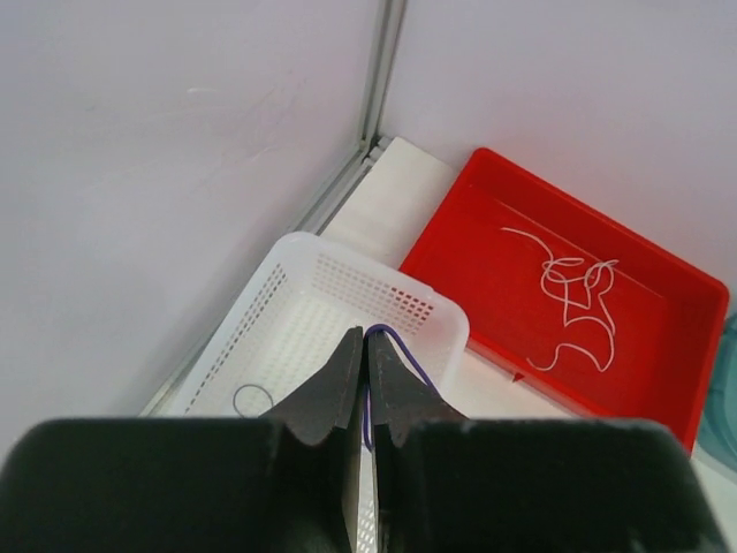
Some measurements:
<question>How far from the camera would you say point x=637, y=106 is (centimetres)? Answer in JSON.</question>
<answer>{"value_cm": 52.2}</answer>
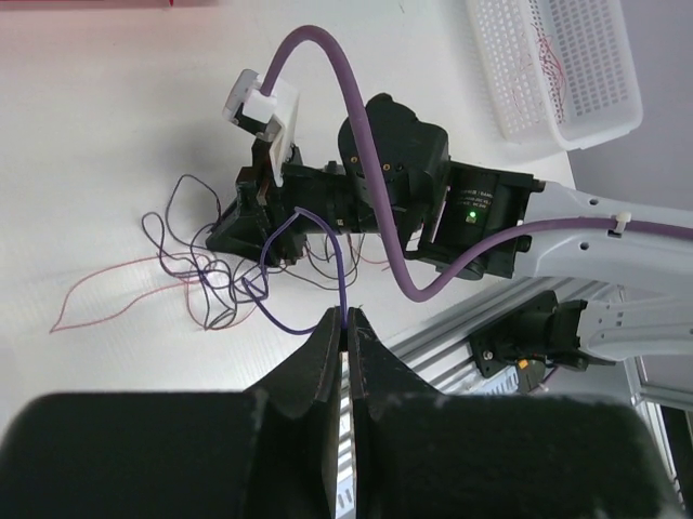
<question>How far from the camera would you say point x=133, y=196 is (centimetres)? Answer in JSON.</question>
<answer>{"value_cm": 40.7}</answer>
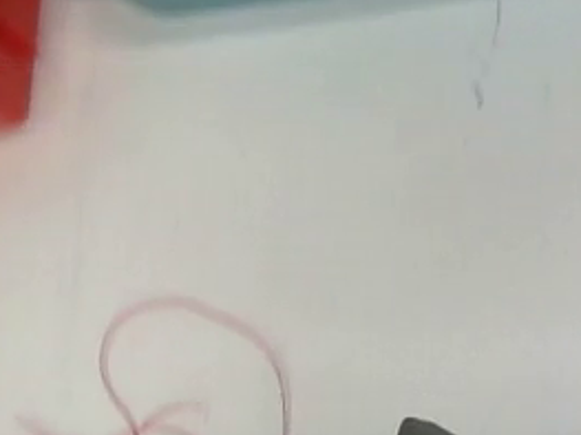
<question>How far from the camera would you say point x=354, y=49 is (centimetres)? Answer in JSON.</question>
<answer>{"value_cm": 46.7}</answer>
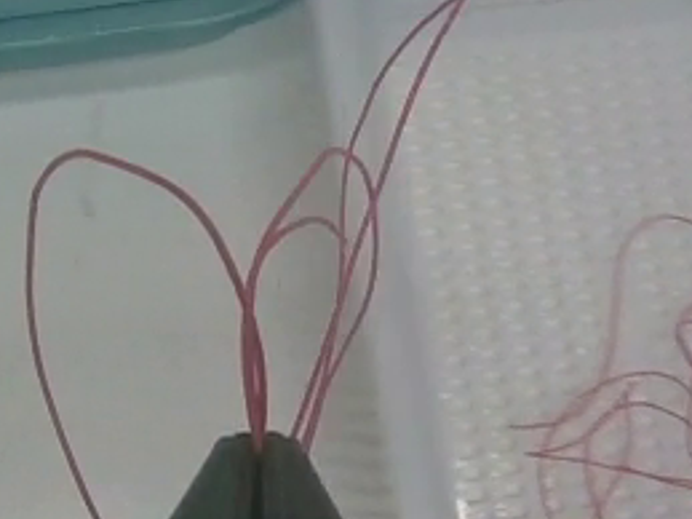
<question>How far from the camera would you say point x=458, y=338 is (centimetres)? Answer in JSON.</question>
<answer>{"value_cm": 46.4}</answer>
